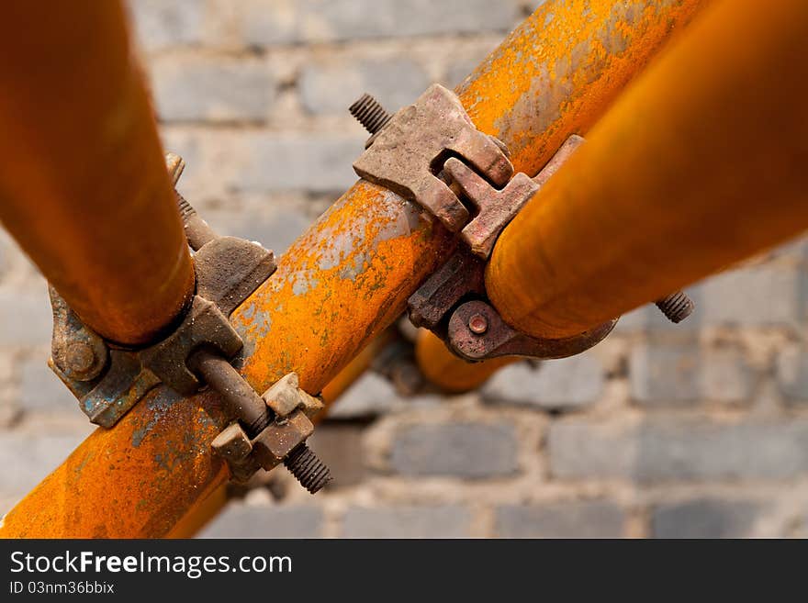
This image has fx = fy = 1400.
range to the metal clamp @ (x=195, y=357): 53 cm
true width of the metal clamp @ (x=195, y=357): 9 cm
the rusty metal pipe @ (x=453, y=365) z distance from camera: 71 cm
